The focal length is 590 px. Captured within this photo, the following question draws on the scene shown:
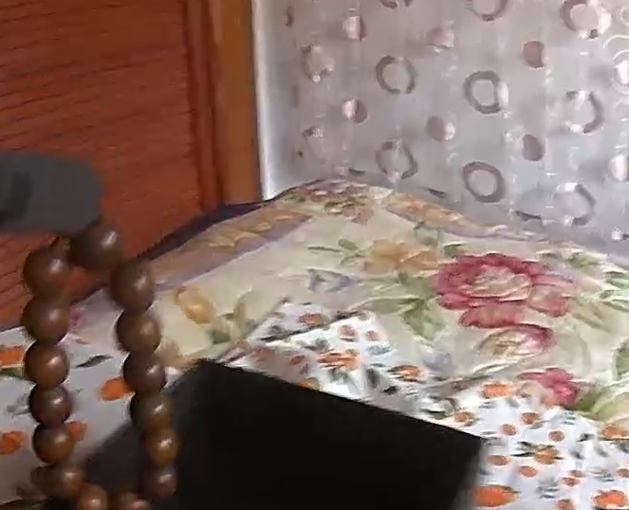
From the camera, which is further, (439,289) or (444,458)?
(439,289)

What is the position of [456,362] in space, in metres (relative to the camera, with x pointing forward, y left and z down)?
(0.828, -0.208, 0.153)

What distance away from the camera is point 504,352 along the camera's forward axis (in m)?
0.846

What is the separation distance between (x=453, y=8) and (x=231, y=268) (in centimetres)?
135.3

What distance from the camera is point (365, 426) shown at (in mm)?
208

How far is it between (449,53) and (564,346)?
136.5cm

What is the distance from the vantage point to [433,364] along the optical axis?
825mm

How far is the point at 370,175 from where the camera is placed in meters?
2.233

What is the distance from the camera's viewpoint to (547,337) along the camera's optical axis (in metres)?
0.874

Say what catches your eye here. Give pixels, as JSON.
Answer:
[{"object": "bead bracelet", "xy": [101, 375]}]

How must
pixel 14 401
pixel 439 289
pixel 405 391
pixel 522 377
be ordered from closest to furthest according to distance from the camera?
pixel 14 401 → pixel 405 391 → pixel 522 377 → pixel 439 289

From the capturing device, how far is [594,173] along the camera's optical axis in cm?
179.2

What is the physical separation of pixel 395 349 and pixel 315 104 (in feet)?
5.174

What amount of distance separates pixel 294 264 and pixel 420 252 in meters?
0.272

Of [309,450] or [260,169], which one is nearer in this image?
[309,450]

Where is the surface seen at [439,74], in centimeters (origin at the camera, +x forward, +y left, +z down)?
(196.0, -42.5, -65.0)

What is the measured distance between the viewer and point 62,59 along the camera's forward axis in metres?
0.958

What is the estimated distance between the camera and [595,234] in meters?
1.854
